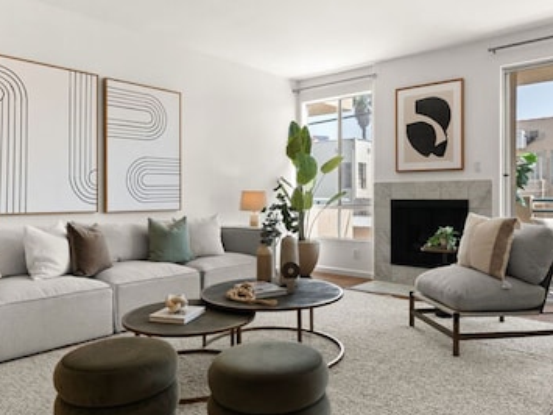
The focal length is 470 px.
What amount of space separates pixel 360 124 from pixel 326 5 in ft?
7.66

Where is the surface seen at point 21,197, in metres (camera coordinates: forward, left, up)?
(3.84, 2.05, 0.09)

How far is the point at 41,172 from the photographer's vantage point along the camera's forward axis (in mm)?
3949

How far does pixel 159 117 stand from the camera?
15.7ft

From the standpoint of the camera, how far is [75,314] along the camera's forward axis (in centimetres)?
324

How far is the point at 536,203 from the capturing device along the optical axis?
4.91 metres

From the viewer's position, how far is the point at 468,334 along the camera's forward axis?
10.1ft

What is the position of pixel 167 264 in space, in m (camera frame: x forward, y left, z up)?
(4.05, 0.92, -0.47)

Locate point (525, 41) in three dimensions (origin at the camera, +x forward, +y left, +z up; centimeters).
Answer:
(447, -244, 163)

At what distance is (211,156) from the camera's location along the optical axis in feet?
17.6

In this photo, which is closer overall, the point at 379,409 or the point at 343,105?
the point at 379,409

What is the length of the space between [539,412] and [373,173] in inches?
150

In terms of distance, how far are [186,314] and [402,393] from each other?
46.5 inches

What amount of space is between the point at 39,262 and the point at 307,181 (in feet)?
8.74

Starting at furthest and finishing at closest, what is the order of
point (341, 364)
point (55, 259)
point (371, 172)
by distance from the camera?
point (371, 172), point (55, 259), point (341, 364)

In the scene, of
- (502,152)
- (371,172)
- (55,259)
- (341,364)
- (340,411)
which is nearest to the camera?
(340,411)

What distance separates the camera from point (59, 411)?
1.68 meters

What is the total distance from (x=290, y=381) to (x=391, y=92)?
459 cm

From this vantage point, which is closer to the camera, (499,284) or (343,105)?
(499,284)

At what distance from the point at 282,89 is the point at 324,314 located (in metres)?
3.42

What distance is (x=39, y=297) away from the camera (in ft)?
10.1

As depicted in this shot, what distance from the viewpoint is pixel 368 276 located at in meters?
5.85

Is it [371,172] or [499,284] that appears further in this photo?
[371,172]
